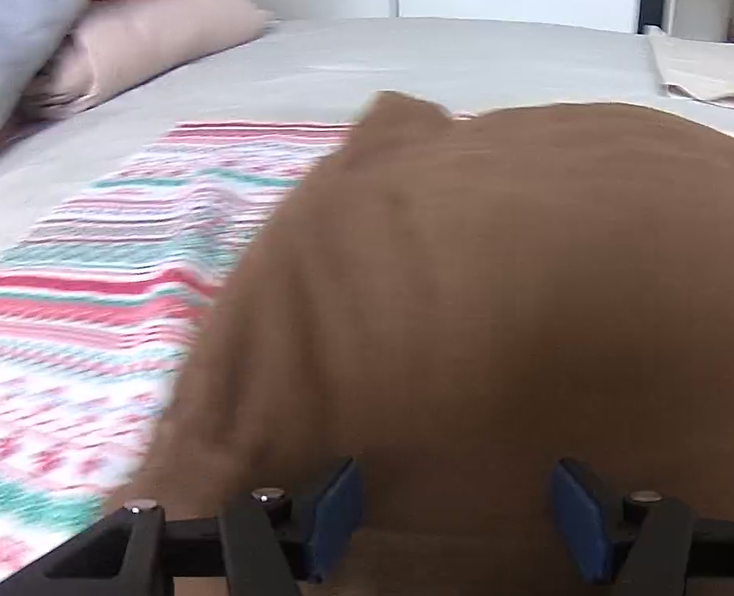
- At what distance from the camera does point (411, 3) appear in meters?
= 1.935
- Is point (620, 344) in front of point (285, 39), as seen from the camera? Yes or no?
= Yes.
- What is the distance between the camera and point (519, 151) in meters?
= 0.312
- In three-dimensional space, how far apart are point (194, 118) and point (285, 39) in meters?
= 0.590
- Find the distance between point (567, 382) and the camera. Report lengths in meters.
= 0.179
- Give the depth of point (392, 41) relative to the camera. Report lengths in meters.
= 1.002
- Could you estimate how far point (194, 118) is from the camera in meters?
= 0.643
